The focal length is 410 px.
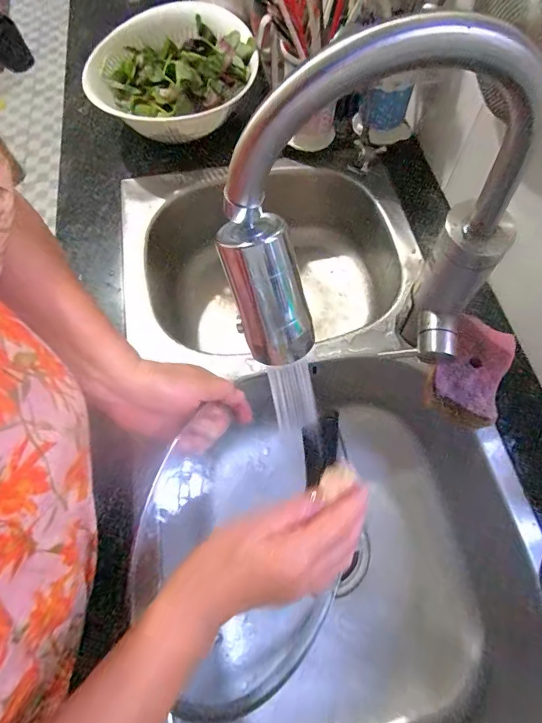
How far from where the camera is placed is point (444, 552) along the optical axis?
553mm

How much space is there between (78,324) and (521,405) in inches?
18.14

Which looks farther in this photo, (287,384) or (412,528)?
(412,528)

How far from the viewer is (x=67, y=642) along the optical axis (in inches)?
14.12

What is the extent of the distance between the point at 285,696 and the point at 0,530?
40.2 centimetres

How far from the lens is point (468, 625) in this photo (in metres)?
0.51

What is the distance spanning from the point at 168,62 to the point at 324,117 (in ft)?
0.82

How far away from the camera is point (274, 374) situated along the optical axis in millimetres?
483

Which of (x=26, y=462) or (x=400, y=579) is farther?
(x=400, y=579)

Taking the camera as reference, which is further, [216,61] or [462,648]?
[216,61]

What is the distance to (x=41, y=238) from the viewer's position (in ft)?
1.19

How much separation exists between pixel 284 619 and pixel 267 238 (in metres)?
0.50

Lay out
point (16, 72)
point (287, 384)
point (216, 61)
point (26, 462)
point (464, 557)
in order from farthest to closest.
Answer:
point (16, 72) → point (216, 61) → point (464, 557) → point (287, 384) → point (26, 462)

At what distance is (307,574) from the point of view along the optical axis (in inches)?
11.84

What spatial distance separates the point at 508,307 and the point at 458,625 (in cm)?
39.6

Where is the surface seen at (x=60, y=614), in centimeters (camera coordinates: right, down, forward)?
(-14.9, 17.9, 33.0)

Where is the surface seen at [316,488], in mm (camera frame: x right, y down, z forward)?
(38, 98, 335)

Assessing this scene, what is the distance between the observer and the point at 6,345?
285mm

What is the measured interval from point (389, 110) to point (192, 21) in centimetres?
35.9

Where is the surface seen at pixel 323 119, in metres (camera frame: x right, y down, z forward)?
(0.077, -0.354, 0.567)

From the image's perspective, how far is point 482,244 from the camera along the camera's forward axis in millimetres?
304

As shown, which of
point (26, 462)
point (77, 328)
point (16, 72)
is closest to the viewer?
point (26, 462)

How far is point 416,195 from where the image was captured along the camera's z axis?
1.918ft
